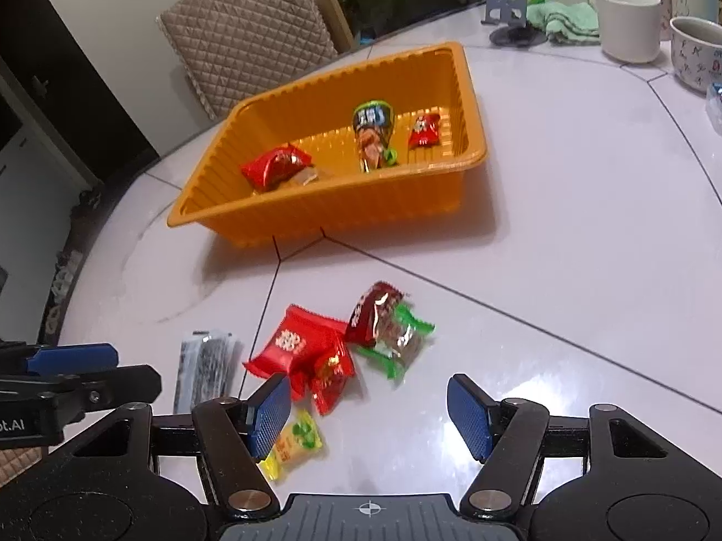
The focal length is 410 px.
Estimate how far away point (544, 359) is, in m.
0.232
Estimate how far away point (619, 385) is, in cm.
20.4
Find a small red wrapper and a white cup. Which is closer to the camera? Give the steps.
Small red wrapper: at (274, 167), depth ≈ 40.3 cm
White cup: at (627, 11), depth ≈ 31.2 cm
Depths: 31.2 < 40.3
Closer: white cup
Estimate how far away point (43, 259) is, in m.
1.943
